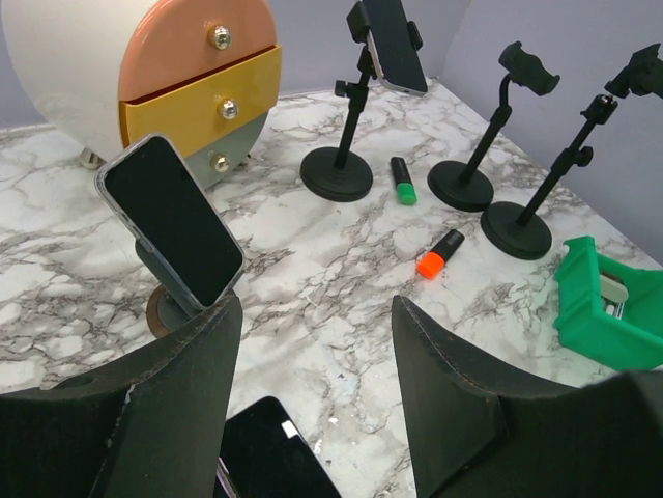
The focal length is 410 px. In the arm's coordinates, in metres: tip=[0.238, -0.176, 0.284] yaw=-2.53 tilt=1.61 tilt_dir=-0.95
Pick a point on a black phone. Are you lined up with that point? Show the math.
Black phone: pixel (265, 455)
Spot straight below the gripper: (260, 480)
Offset right in the picture: about 0.003 m
Offset up in the picture: about 0.020 m
Picture right, in the arm's axes = (cos(yaw), sin(yaw)) = (cos(-2.53), sin(-2.53)) = (-0.819, -0.574)
Picture up, in the arm's axes = (-sin(yaw), cos(yaw)) = (0.574, -0.819)
Move = offset right * picture right + offset up * picture up = 0.003 * (-0.819, -0.574) + 0.020 * (0.574, -0.819) = (0.009, -0.018) m
Target = tip + move = (0.238, -0.176) + (0.009, -0.018) = (0.247, -0.194) m
Length of the move = sqrt(0.009^2 + (-0.018)^2) = 0.02012 m
Lined up (within 0.02 m)? 0.02012 >= 0.02, so no
